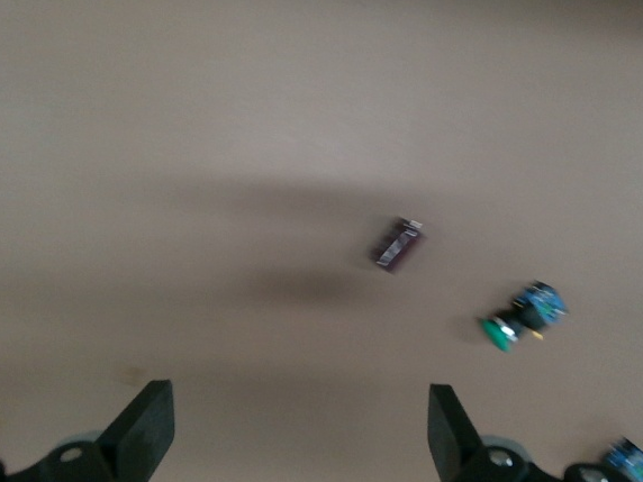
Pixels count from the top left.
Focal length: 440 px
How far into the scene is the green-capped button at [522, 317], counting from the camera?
43.6 centimetres.

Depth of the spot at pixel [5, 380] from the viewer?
47.7 centimetres.

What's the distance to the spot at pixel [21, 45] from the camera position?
41.7 centimetres.

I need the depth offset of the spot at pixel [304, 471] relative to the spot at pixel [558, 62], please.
7.9 centimetres.

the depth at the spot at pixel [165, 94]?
42.4 centimetres.

